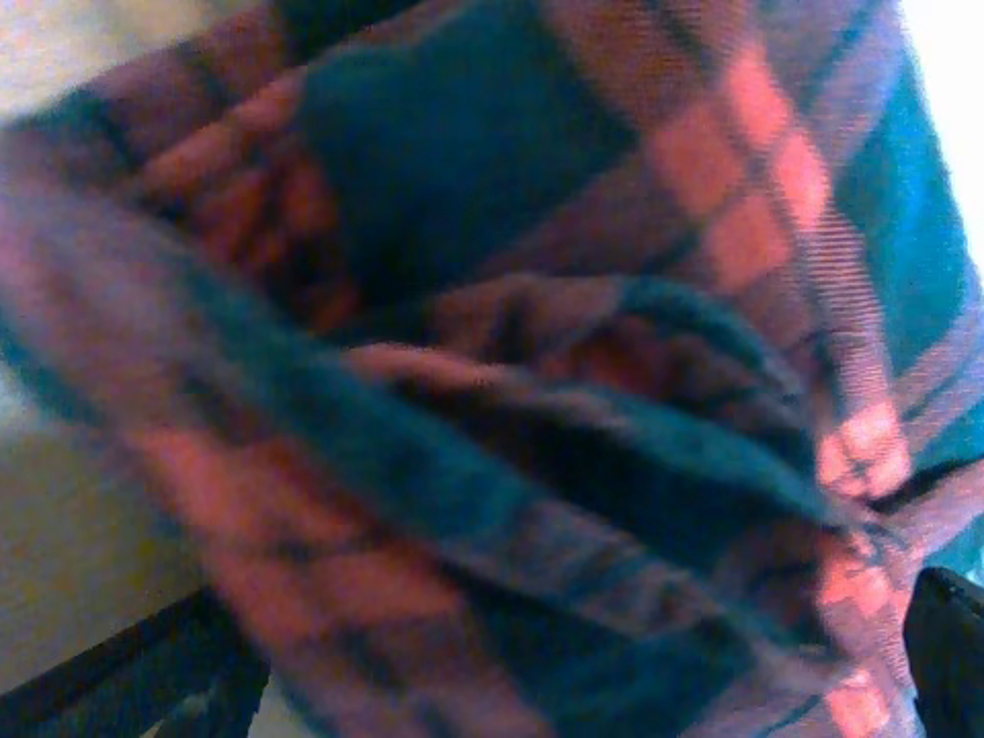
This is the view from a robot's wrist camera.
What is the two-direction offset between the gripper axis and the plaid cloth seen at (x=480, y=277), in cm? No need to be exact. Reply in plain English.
The in-plane displacement from the gripper axis to the plaid cloth seen at (x=480, y=277) amounts to 1 cm to the left and 4 cm up.
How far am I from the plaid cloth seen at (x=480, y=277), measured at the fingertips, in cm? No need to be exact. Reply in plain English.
The plaid cloth seen at (x=480, y=277) is 5 cm away.
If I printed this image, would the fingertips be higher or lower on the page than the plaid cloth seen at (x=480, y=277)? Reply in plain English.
In the image, the fingertips appear lower than the plaid cloth seen at (x=480, y=277).
